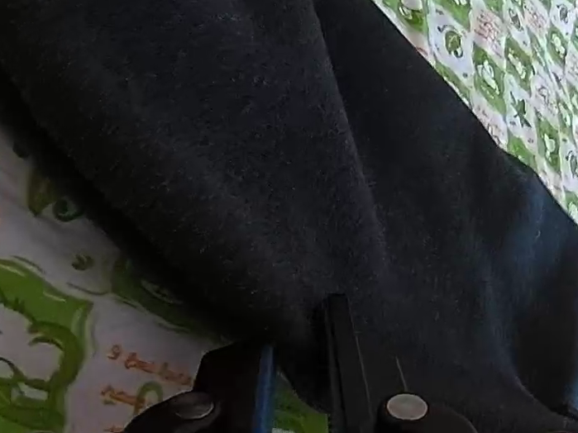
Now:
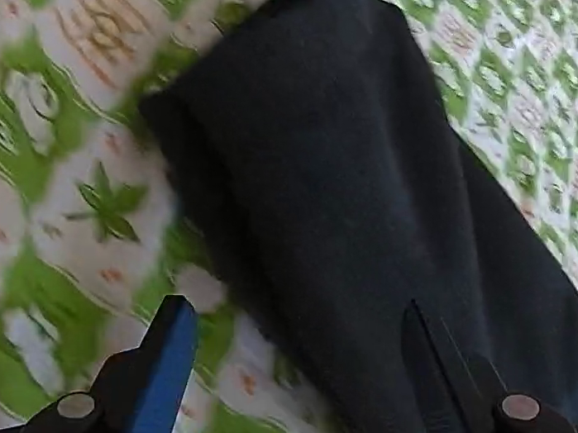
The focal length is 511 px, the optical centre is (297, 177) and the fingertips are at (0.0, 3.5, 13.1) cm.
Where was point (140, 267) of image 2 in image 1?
out of view
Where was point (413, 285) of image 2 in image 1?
[230, 73]
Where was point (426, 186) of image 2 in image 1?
out of view
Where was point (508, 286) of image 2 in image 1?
[388, 117]
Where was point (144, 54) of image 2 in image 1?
out of view
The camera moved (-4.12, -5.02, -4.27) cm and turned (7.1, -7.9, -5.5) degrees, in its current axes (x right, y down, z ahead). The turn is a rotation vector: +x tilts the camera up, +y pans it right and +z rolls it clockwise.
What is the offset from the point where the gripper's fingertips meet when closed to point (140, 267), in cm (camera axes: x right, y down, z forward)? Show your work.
Same point in image 1: out of view, so can't triangulate
Estimated depth ≈ 14.6 cm
Right of the camera ≈ -4.7 cm
Down from the camera ≈ 2.7 cm
Offset = (right, down, depth) − fingertips = (-4.7, 2.7, 14.6) − (0.0, 3.5, 13.1) = (-4.7, -0.8, 1.5) cm
Between the fingers? no
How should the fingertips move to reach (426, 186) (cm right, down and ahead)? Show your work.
Same point in image 1: out of view, so can't triangulate
Estimated depth ≈ 18.9 cm
Right of the camera = (x − centre x) × depth / focal length = (426 − 297) × 18.9 / 511 = 4.8 cm
Down from the camera = (y − centre y) × depth / focal length = (186 − 177) × 18.9 / 511 = 0.3 cm
Offset = (right, down, depth) − fingertips = (4.8, 0.3, 18.9) − (0.0, 3.5, 13.1) = (4.8, -3.2, 5.8) cm
Between the fingers? no
